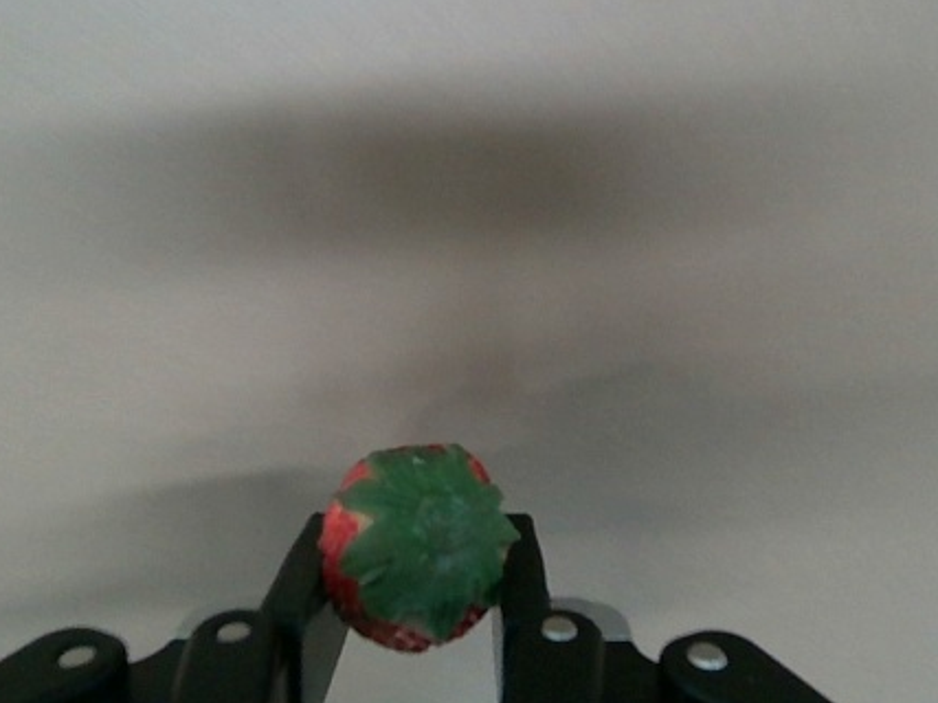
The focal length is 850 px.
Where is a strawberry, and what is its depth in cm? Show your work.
Pixel: (416, 530)
Edge pixels: (376, 454), (454, 638)
Size in the image = √((454 − 376)² + (638 − 454)²) = 200 px
Actual size ≈ 3.1 cm
Depth = focal length × actual size / size in the image = 850 × 3.1 / 200 = 13.2 cm
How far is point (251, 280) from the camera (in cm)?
16.0
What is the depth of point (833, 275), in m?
0.166
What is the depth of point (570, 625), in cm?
11.8
